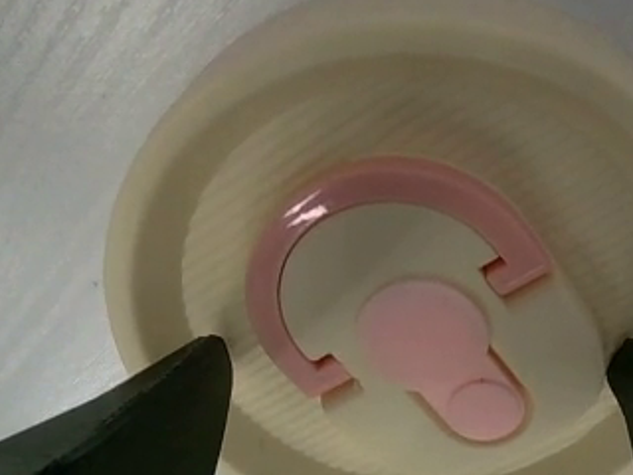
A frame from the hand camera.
By my estimate, the point at (224, 177) is 13.2 cm from the camera.
The z-distance from the camera to the point at (311, 238) is 13.5 cm.
The image puts the point at (404, 202) at a depth of 12.9 cm.
The depth of the point at (361, 408) is 15.3 cm.
The point at (544, 216) lies at roughly 12.7 cm from the camera.
